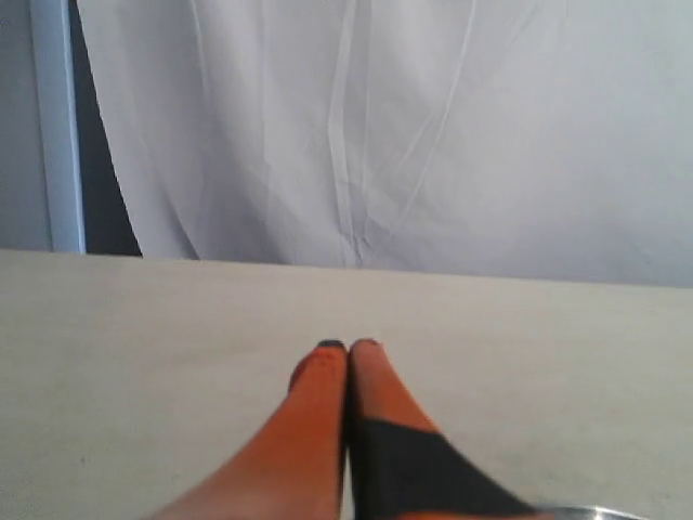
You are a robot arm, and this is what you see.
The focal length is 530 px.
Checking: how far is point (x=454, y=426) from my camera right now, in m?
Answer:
0.436
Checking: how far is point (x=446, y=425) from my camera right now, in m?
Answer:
0.435
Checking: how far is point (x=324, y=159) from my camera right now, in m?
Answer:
0.788
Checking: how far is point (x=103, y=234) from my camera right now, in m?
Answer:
0.959
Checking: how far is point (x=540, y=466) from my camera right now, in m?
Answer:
0.404
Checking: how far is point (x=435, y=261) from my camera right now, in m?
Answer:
0.867
